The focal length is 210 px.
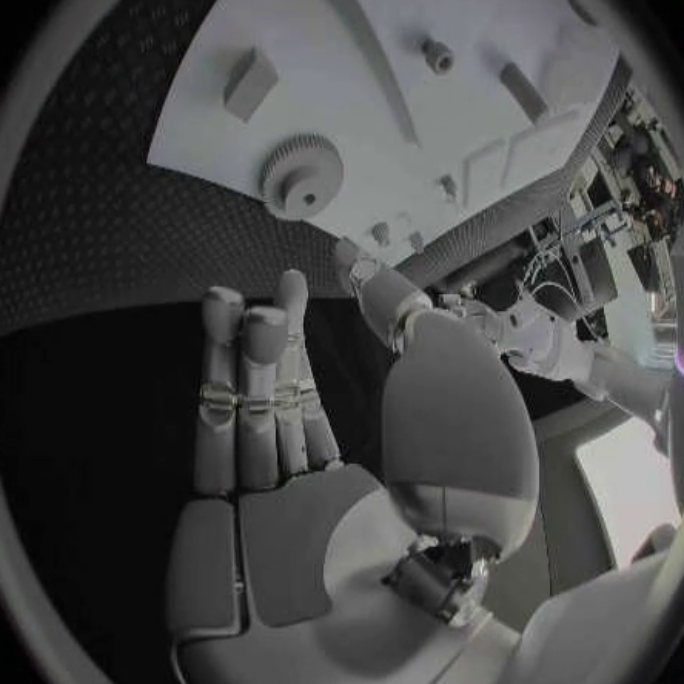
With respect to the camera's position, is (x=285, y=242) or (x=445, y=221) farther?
(x=445, y=221)

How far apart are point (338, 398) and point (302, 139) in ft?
2.493

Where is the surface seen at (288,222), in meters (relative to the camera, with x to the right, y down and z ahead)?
(-0.050, -0.090, 0.180)

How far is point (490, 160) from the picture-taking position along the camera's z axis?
16.2cm

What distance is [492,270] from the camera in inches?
47.22

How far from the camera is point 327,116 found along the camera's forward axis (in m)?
0.099

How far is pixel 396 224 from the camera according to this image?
0.252m

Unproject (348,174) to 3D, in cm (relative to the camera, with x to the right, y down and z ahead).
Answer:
(0.6, -11.1, 15.1)

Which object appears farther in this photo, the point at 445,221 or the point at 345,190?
the point at 445,221

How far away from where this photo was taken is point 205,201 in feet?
0.386

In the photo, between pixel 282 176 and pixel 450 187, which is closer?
pixel 282 176

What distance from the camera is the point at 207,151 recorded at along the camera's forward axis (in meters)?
0.086

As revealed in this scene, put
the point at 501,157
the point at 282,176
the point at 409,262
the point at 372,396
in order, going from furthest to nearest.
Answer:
the point at 372,396 → the point at 409,262 → the point at 501,157 → the point at 282,176

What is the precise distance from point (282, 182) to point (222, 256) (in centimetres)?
9.5

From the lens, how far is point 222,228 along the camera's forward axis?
14.8 cm

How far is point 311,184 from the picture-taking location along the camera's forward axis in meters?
0.122

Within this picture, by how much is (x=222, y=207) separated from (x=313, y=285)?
20.6 cm

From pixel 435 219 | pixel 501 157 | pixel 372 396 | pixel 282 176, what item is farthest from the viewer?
pixel 372 396

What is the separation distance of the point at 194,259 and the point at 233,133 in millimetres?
109

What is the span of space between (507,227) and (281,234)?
0.575 meters

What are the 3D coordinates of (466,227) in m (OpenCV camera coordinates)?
(0.246, -0.184, 0.346)

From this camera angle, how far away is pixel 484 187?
0.704ft

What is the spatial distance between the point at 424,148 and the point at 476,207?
0.200 m
